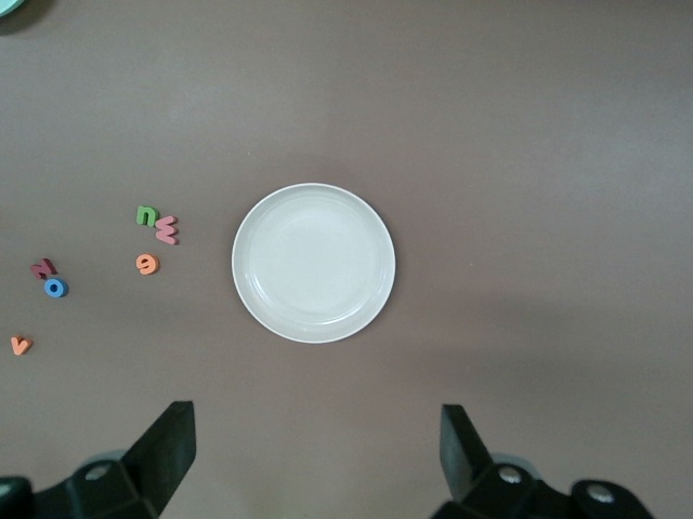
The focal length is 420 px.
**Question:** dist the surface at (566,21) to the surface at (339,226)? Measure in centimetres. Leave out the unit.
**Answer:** 35.0

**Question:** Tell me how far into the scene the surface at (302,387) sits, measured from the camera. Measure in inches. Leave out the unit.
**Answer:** 22.3

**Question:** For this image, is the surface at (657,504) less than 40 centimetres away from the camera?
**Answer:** No.

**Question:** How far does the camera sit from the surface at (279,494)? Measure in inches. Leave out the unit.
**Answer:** 23.6

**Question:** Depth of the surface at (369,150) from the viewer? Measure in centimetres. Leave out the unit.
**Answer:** 50.6

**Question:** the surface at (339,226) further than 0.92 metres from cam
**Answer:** No.

